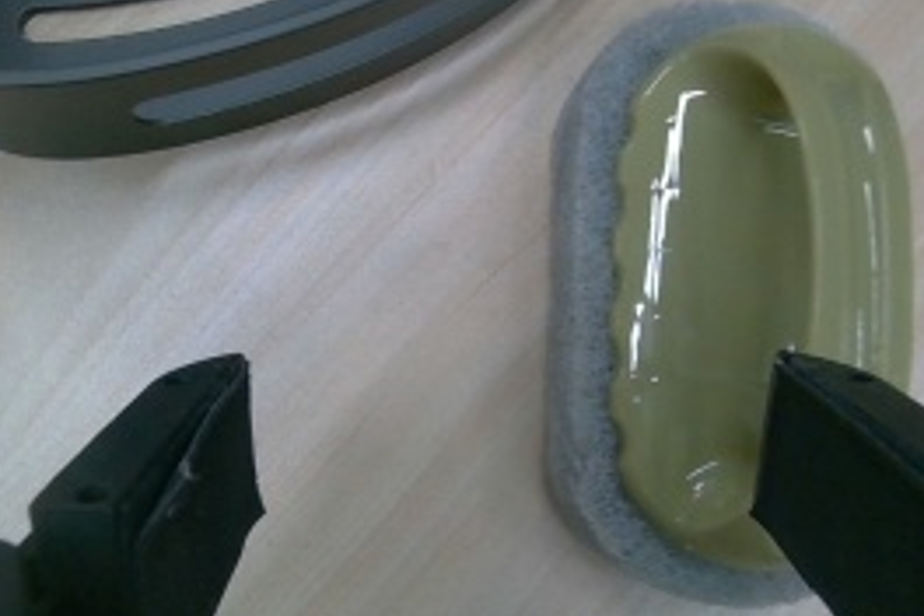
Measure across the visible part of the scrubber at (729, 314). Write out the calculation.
Actual size ≈ 13.5 cm
Edges: (722, 603), (737, 5)
Size in the image = √((737 - 722)² + (603 - 5)²) = 598 px
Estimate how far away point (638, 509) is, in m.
0.158
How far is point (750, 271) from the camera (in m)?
0.151
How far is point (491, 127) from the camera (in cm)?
18.6
